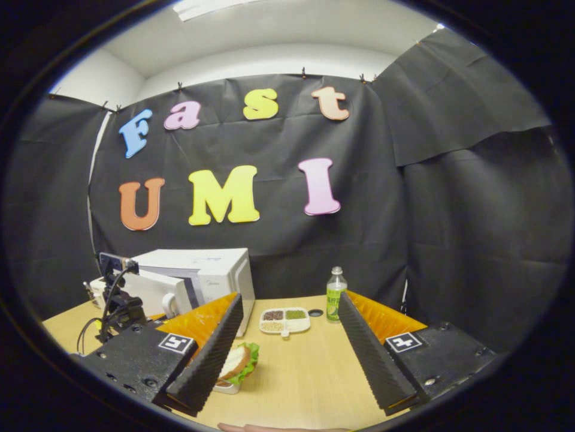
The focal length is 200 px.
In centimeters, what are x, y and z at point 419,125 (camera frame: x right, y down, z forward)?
(60.7, -47.3, 62.4)

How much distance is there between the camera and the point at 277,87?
2.920 feet

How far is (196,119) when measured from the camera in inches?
33.96

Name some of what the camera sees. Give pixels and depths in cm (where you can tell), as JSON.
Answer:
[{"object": "pale wooden bench", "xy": [306, 378]}, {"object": "green-labelled plastic bottle", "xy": [335, 295], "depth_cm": 48.3}, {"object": "white box-shaped microwave oven", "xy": [198, 277], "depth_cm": 41.8}]

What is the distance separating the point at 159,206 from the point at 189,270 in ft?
2.020

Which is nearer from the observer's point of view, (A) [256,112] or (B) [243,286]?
(B) [243,286]

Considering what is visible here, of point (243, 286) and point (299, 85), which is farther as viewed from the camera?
point (299, 85)

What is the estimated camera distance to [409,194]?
0.767 m

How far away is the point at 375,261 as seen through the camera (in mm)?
822

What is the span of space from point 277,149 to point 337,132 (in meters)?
0.327

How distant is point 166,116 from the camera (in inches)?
33.14

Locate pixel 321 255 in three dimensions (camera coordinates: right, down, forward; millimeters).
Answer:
(157, 201, 843)

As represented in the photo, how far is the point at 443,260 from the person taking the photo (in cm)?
55.5

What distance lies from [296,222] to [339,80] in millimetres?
1066

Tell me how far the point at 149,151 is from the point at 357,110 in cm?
120.2

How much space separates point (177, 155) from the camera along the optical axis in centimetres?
85.9

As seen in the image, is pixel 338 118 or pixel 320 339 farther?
pixel 338 118

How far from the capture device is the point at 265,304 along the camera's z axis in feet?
2.189
